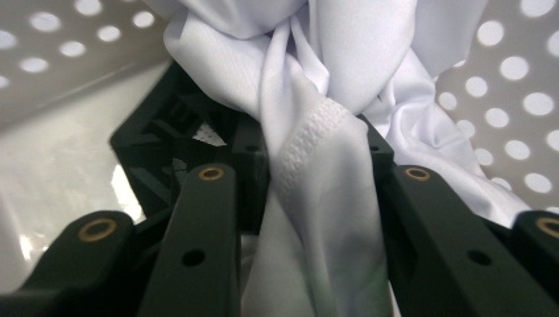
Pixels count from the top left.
Input: What's the camera's distance to the point at (372, 74)?
Output: Roughly 9.3 cm.
Input: What's the camera's distance to the cloth at (343, 53)?
Output: Roughly 9.0 cm.
Input: Please report the distance between the lens and the point at (477, 111).
Output: Roughly 12.2 cm.
Input: Tell me if the point at (277, 275) is beyond 10 cm from the camera. Answer yes or no.
Output: No.
Input: Where along the depth axis is the point at (411, 271), counting from the camera?
Output: Roughly 6.7 cm.
